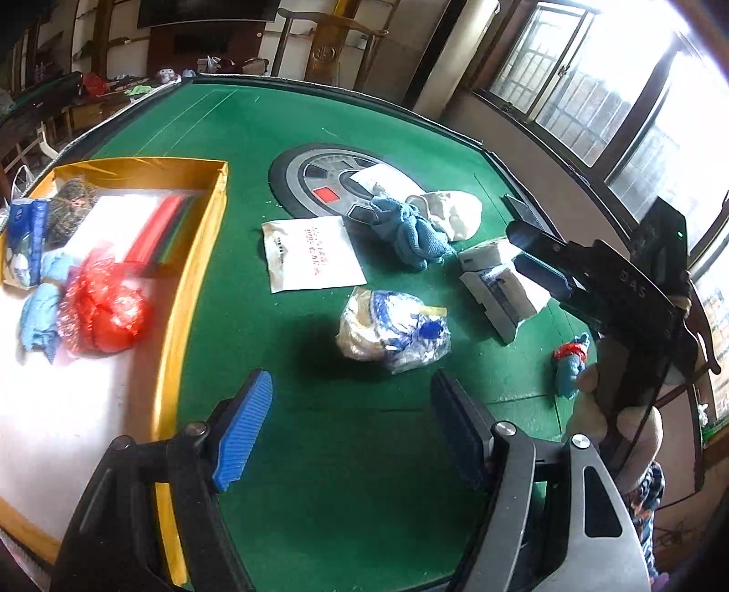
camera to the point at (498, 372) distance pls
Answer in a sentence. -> Judging by eye, the point at (498, 372) is 0.23 meters from the camera.
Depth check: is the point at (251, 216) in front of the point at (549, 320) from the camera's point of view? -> Yes
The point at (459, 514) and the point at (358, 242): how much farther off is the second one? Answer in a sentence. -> From the camera, the point at (358, 242) is more distant than the point at (459, 514) by 0.12 meters.
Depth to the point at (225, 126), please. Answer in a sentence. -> In camera coordinates, the point at (225, 126) has a depth of 0.33 meters.
